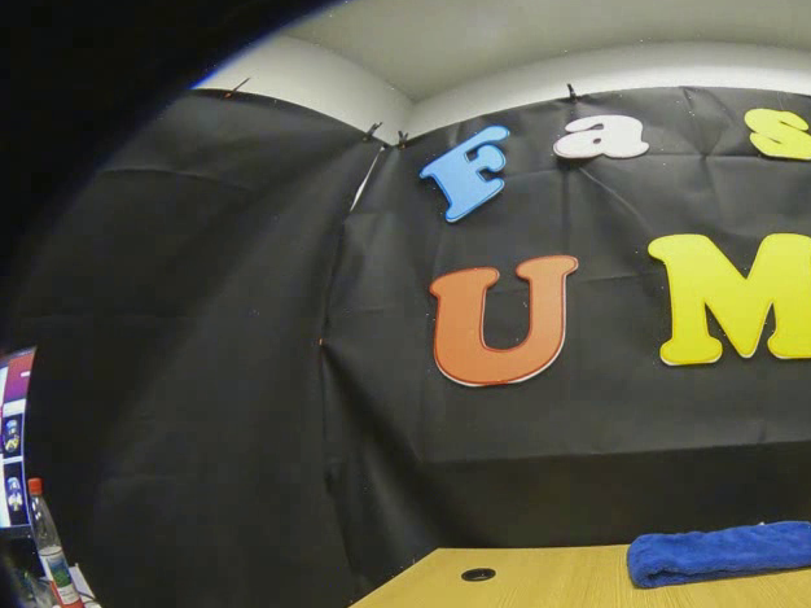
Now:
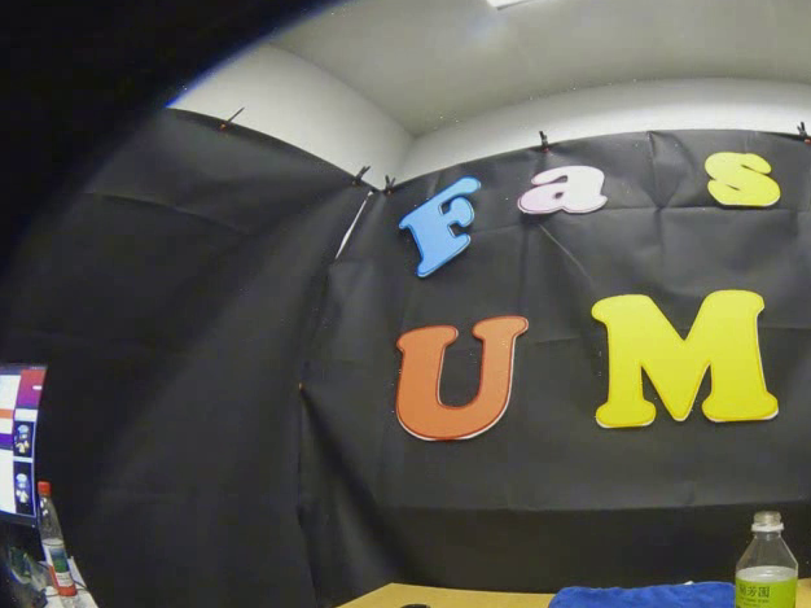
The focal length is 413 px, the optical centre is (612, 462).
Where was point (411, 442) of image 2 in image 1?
[454, 390]
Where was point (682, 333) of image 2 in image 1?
[742, 272]
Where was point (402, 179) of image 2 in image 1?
[416, 134]
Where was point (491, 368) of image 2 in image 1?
[541, 308]
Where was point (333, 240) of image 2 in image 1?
[346, 194]
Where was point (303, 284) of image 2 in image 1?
[318, 235]
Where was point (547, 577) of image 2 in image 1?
[616, 526]
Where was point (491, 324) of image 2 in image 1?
[537, 264]
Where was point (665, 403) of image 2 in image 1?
[730, 340]
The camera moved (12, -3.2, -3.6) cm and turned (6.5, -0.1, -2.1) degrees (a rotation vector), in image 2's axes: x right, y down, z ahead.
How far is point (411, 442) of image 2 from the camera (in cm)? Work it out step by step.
Same point in image 1: (454, 390)
Lens distortion: too large to triangulate
Estimated depth ~ 76.6 cm
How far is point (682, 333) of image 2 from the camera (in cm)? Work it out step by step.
Same point in image 1: (742, 272)
Lens distortion: too large to triangulate
Estimated depth ~ 73.6 cm
